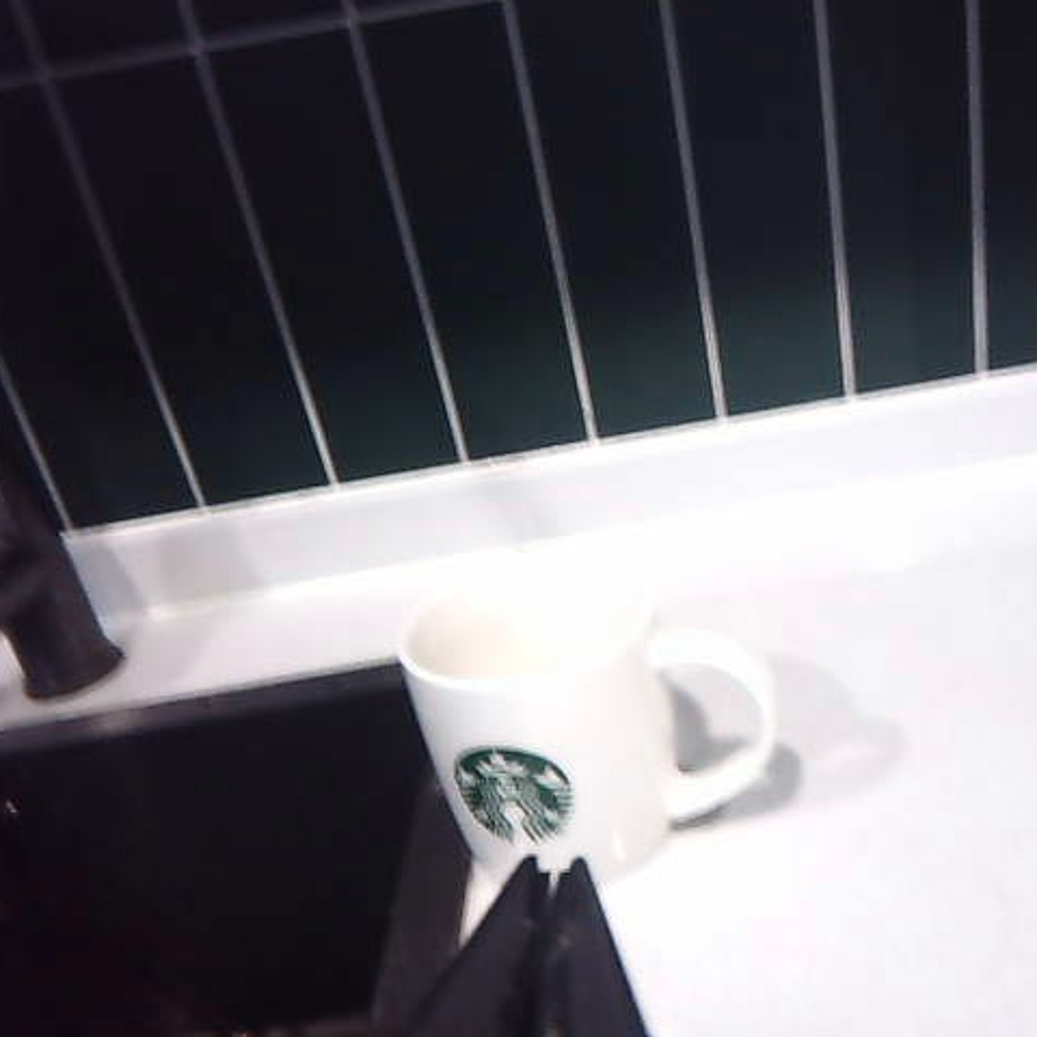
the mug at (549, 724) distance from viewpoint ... 29.9 cm
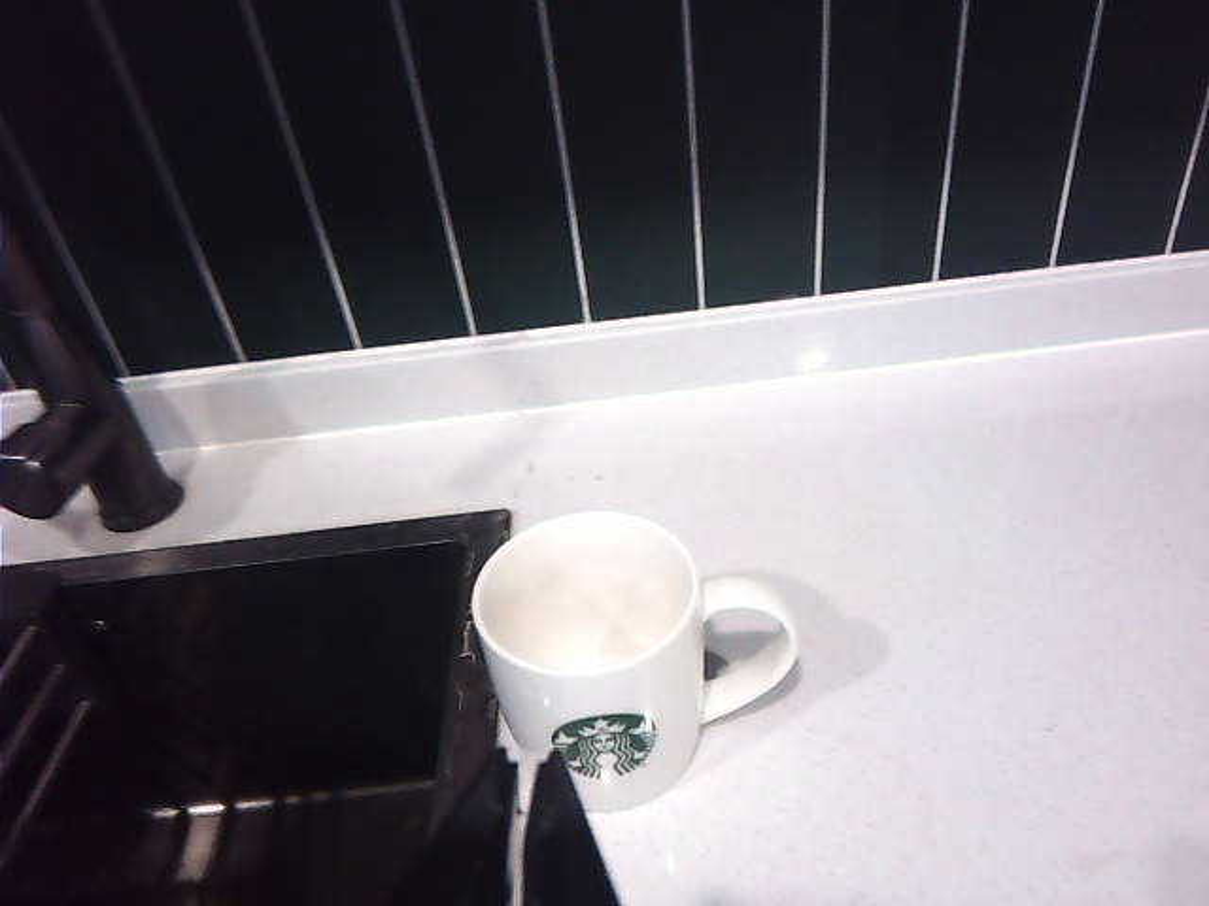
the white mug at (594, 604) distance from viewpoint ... 37.1 cm
